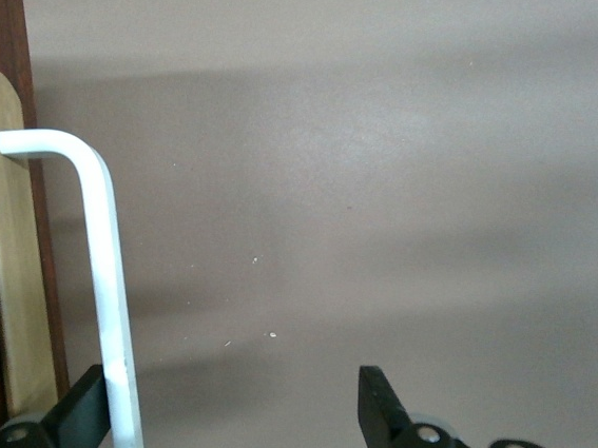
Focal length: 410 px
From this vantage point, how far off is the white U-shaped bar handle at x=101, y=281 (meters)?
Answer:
About 0.133 m.
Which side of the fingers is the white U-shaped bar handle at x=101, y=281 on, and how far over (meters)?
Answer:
About 0.042 m to the left.
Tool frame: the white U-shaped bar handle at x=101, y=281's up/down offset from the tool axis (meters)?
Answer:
Nudge it 0.049 m up.
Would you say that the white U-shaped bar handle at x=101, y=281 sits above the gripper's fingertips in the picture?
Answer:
Yes.
